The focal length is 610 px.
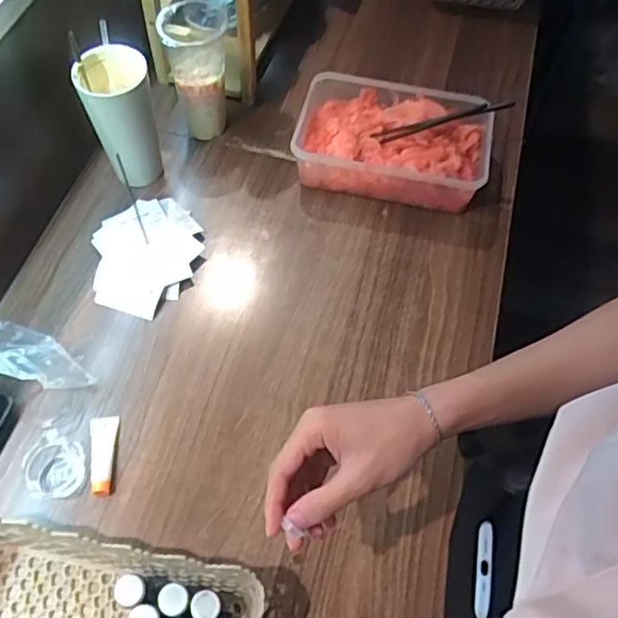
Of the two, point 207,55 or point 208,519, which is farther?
point 207,55

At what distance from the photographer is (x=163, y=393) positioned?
69.9cm

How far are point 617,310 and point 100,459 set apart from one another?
0.520m

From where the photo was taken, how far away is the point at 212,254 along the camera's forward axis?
78.1cm

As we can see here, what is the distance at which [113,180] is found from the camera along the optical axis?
834 mm

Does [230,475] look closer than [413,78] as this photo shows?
Yes

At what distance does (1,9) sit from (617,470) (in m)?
0.671

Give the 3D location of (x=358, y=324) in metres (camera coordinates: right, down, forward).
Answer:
(0.060, 0.018, 0.747)

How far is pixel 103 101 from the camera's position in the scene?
68.7cm

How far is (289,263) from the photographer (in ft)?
2.592

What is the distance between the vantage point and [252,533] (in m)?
0.630

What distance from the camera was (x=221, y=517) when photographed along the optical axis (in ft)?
2.089

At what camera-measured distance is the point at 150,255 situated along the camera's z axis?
0.765 metres

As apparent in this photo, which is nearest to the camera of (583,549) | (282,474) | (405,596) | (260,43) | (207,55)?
(583,549)

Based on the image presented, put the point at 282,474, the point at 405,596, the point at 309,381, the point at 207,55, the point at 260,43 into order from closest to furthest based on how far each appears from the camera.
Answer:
the point at 282,474 → the point at 405,596 → the point at 309,381 → the point at 207,55 → the point at 260,43

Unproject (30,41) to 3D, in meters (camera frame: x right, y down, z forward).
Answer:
(-0.317, -0.304, 0.672)

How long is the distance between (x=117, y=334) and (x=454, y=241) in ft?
1.494

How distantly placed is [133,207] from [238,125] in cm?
22.9

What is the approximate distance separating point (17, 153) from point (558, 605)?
27.79 inches

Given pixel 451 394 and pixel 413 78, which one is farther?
pixel 413 78

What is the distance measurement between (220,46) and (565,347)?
622mm

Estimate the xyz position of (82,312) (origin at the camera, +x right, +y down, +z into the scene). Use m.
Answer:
(-0.278, 0.004, 0.737)

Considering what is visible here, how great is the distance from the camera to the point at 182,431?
2.206 ft
